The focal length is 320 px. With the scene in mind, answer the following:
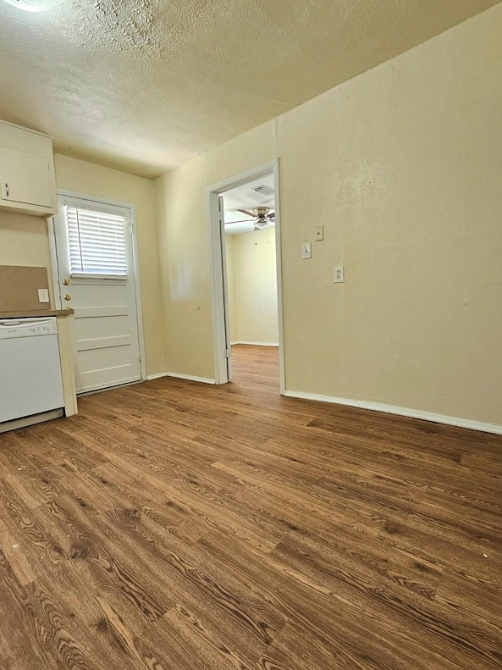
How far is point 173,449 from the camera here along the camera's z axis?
198 cm

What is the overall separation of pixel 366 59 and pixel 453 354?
207 cm

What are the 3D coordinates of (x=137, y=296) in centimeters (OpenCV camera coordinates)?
(-142, -48, 397)

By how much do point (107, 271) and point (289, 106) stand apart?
2.51 meters

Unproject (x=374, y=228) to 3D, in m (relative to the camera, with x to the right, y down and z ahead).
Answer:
(0.92, -0.79, 2.36)

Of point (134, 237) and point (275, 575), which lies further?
point (134, 237)

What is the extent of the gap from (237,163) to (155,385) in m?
2.57

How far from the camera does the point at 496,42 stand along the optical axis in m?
1.82

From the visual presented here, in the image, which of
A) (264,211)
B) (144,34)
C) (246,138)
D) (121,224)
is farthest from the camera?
(264,211)

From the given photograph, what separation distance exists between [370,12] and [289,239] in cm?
145

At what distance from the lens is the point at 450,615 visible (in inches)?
33.7

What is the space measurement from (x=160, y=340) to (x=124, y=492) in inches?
112

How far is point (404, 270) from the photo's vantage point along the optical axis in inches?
88.7

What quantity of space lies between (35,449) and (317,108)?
3.27 m

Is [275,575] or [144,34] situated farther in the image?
[144,34]

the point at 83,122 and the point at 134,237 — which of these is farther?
the point at 134,237

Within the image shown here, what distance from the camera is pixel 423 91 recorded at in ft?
6.82

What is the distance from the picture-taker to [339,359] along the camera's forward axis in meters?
2.65

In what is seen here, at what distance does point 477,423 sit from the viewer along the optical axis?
2030 millimetres

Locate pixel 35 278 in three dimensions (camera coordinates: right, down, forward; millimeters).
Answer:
(-2088, -543, 3076)

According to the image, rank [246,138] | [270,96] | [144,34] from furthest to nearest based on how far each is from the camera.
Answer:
[246,138], [270,96], [144,34]

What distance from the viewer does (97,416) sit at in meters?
2.71

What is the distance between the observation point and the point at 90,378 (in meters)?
3.54
